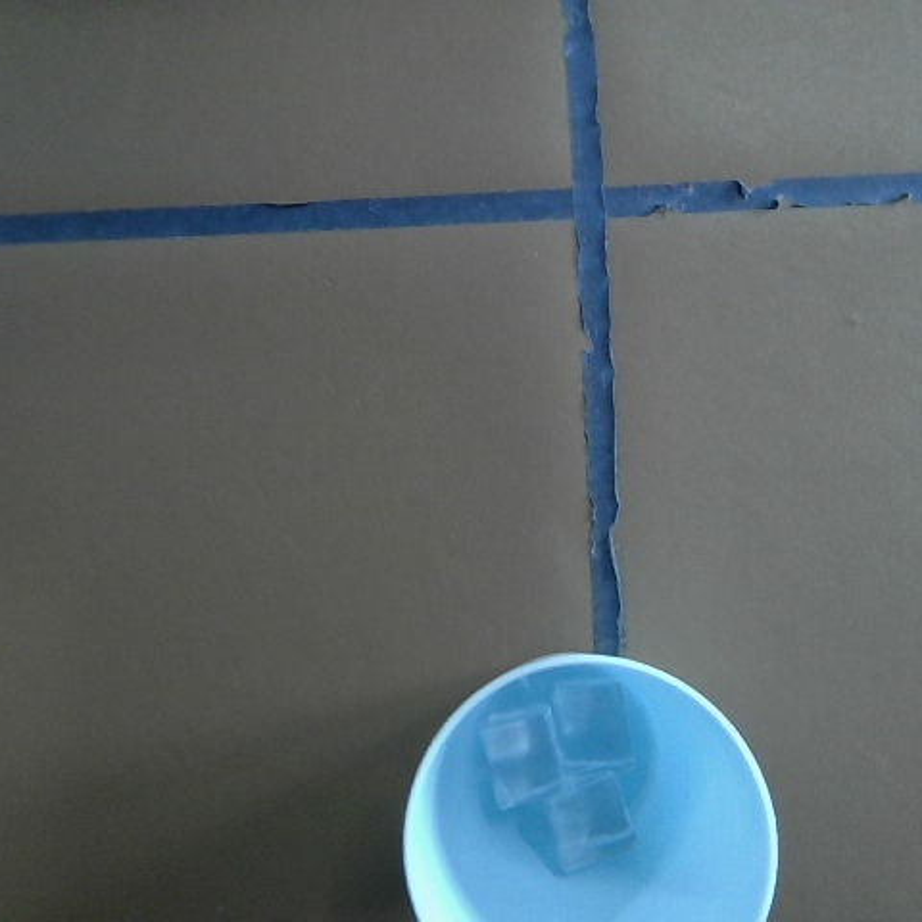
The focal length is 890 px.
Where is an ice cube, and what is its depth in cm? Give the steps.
Pixel: (519, 738)
Endpoints: (512, 712), (530, 800)
Span in pixels = √((530 - 512)² + (800 - 712)²) = 90 px
Actual span ≈ 2.6 cm
Distance from the camera = focal length × actual span / span in pixels = 890 × 2.6 / 90 = 25.7 cm
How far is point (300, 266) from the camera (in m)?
0.281
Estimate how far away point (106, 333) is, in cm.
28.1
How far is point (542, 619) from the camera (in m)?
0.270
